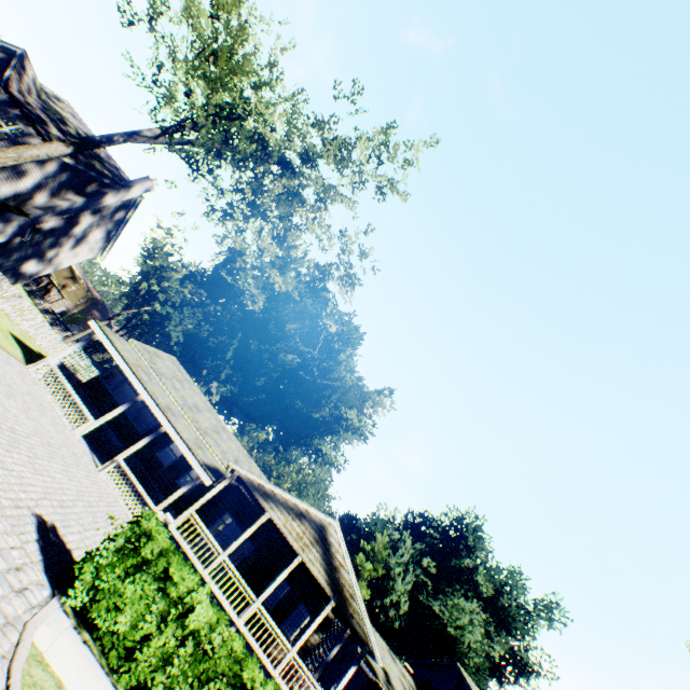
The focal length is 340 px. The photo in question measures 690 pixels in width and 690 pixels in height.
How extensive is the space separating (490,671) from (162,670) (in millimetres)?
48634

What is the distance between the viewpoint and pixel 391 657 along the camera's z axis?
1024 inches

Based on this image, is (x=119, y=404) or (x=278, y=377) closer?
(x=119, y=404)

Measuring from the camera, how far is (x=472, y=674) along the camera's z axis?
3616cm

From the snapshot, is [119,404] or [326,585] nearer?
[326,585]

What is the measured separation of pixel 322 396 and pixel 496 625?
115 ft

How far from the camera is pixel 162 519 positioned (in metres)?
15.5

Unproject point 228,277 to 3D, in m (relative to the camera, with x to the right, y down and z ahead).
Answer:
(-16.49, -9.50, 48.62)

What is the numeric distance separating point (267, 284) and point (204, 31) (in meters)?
33.9

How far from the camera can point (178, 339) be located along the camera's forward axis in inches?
1812

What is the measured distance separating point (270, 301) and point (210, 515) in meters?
35.9

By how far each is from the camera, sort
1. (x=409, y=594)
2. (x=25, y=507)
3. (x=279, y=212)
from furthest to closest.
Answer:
(x=409, y=594) > (x=279, y=212) > (x=25, y=507)

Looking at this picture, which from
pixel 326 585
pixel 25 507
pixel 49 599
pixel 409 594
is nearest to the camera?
pixel 49 599

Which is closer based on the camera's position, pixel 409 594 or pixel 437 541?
pixel 409 594

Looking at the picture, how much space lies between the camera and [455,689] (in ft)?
88.2

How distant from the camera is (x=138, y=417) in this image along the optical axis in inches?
1171

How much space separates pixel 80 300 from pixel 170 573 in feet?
261

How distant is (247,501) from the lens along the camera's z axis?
20047 millimetres

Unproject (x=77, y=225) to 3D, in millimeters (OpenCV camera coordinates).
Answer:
(-20021, -8903, 25781)

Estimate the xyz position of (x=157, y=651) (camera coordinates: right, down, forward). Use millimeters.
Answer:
(-3433, 5630, 6332)

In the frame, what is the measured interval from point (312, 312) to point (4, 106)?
35325 mm

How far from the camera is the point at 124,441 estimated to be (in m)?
19.5

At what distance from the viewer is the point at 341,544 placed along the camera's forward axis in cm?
1677
